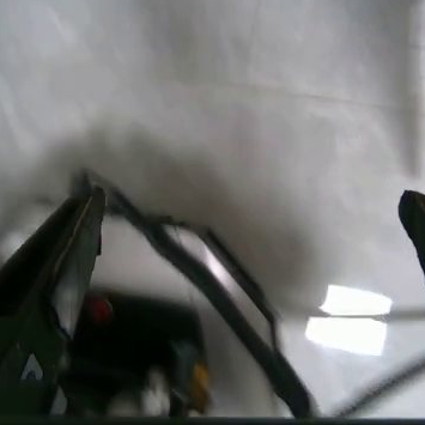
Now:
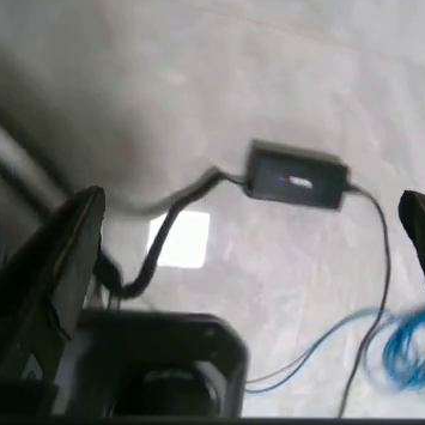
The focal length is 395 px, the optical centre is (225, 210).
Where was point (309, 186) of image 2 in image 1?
out of view
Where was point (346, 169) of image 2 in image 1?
out of view
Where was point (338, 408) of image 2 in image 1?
out of view
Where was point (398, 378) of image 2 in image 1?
out of view
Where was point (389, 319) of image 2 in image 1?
out of view
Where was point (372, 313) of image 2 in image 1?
out of view
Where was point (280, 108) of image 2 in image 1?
out of view
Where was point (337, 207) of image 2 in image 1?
out of view
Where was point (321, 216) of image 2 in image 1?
out of view
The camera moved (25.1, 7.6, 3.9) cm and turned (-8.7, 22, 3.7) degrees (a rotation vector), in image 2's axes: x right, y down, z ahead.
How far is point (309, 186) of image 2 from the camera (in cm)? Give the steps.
In image 1: out of view, so can't triangulate
Depth by eye ≈ 78.6 cm
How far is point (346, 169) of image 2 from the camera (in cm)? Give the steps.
In image 1: out of view, so can't triangulate
Depth by eye ≈ 79.3 cm
